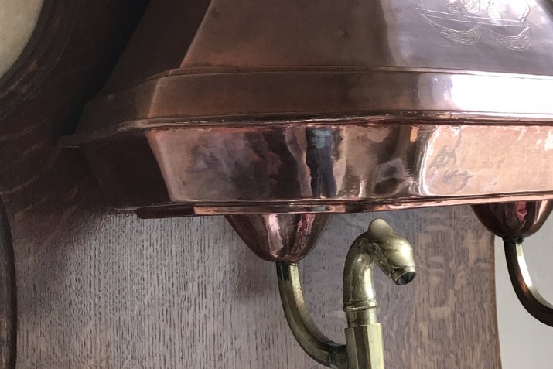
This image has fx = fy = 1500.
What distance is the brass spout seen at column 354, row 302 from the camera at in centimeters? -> 90.8 centimetres
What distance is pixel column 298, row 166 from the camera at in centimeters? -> 86.1 centimetres
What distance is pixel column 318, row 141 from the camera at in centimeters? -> 85.7 centimetres
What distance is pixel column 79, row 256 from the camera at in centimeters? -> 99.3 centimetres
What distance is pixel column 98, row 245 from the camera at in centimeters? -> 100.2 centimetres
